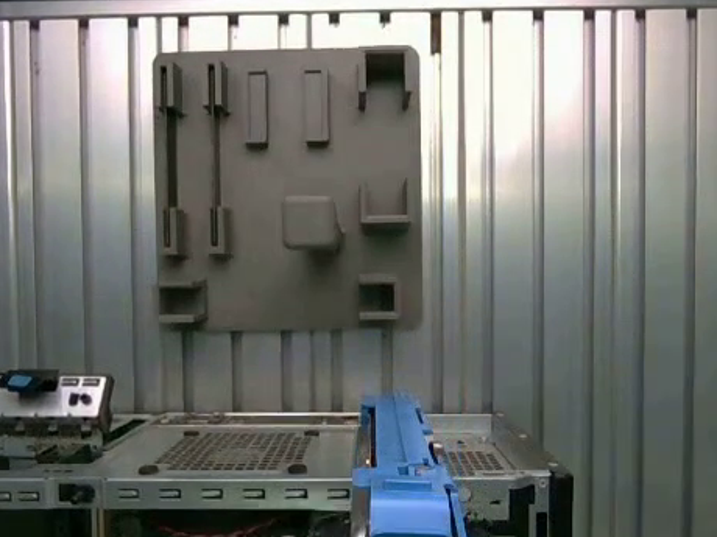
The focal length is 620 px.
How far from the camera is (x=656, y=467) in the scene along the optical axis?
1.562 feet

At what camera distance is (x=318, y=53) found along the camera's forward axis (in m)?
0.485

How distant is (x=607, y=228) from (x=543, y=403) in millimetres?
147

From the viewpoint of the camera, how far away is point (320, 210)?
34.3cm

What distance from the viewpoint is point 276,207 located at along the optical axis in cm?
48.2

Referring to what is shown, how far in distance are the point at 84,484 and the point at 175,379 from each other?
17.5cm

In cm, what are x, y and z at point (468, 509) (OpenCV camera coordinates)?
(5.6, 12.4, 30.9)

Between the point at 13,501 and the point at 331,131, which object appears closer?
the point at 13,501

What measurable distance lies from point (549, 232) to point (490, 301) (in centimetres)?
7.1

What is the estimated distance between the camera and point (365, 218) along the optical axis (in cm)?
44.3

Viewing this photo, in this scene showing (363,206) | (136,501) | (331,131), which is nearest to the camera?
(136,501)

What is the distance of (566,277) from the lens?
484mm

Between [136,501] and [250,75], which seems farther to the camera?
[250,75]

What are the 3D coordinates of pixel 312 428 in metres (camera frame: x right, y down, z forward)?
(-0.032, 0.111, 0.420)

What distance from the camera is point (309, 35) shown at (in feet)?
1.629

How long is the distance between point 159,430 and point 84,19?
1.087 feet

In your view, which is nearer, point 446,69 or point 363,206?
point 363,206

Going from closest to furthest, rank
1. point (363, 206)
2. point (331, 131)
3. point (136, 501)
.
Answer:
point (136, 501), point (363, 206), point (331, 131)

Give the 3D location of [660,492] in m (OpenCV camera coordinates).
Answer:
(0.240, 0.178, 0.475)

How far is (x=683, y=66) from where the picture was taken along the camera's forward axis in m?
0.489

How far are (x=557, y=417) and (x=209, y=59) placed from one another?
1.277 ft

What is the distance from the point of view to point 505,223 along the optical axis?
48.7cm

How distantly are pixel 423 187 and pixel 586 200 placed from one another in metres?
0.129
